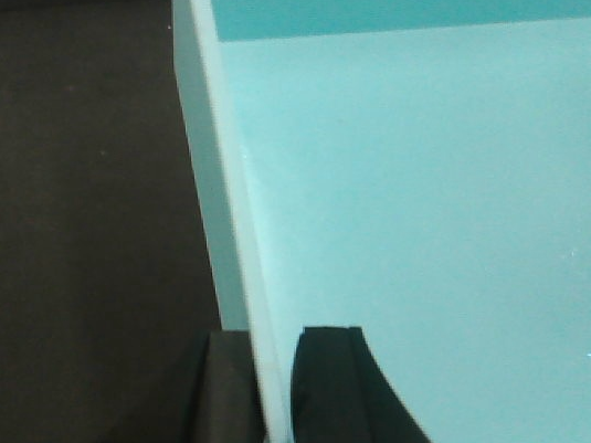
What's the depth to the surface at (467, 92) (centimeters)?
24.5 centimeters
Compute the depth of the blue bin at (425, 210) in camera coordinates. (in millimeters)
229 millimeters
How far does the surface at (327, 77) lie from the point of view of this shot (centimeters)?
23.1 centimeters
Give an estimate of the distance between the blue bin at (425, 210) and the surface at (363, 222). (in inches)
1.1 inches
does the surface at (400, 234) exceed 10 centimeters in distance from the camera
Yes
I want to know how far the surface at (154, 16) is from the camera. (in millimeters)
759 millimeters
